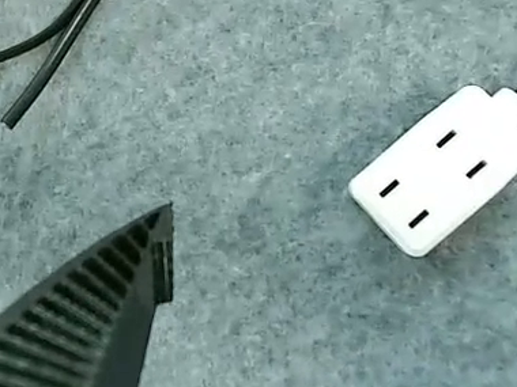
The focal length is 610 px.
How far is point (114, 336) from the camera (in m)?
0.097
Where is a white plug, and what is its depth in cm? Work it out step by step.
Pixel: (468, 147)
Edges: (416, 123), (485, 202)
Size in the image = √((485 − 416)² + (202 − 123)²) = 105 px
Real size ≈ 2.9 cm
Depth = focal length × real size ÷ size in the image = 610 × 2.9 ÷ 105 = 16.8 cm
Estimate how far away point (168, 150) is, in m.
0.217
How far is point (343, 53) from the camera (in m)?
0.204
